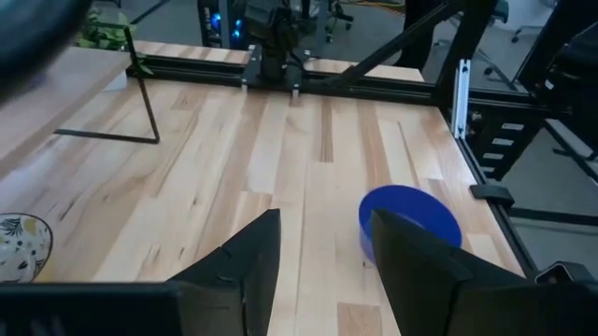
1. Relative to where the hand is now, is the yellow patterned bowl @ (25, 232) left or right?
Going by the photo, left.
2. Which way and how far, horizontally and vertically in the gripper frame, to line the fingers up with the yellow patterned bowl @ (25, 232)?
The gripper should go 0.302 meters left and 0.114 meters down.
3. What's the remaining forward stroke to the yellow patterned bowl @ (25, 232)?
Estimated 0.177 meters.
